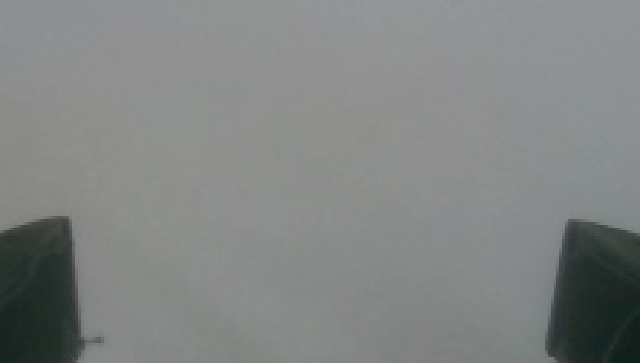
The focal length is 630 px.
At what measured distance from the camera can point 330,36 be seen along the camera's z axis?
1.011ft

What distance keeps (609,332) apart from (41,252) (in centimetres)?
7.6

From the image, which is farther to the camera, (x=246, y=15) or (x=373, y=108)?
(x=246, y=15)

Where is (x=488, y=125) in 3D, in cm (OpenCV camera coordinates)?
(6.8, -2.3, 26.6)

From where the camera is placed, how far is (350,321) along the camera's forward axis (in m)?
0.19

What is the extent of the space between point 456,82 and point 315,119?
0.07m

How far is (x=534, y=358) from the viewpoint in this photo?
0.19 metres

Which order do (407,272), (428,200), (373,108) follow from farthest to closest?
(373,108), (428,200), (407,272)

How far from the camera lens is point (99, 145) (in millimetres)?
237

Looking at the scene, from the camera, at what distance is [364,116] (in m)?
0.26

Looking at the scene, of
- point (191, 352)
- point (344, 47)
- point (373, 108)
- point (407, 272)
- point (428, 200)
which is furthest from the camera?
point (344, 47)

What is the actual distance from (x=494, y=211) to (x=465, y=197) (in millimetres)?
11

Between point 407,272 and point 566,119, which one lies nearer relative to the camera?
point 407,272

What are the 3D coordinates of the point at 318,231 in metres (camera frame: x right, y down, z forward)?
(-0.001, 0.017, 0.214)

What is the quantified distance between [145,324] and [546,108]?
19.0cm

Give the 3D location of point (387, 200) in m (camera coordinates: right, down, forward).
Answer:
(0.024, 0.007, 0.228)

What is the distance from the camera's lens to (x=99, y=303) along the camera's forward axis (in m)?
0.18

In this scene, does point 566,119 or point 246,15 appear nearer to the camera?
point 566,119

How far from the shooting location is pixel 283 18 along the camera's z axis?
1.041ft

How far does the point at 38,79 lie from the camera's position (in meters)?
0.26

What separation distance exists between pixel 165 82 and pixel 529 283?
167 mm

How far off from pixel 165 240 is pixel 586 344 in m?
0.14

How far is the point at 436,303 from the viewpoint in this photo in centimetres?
19.7
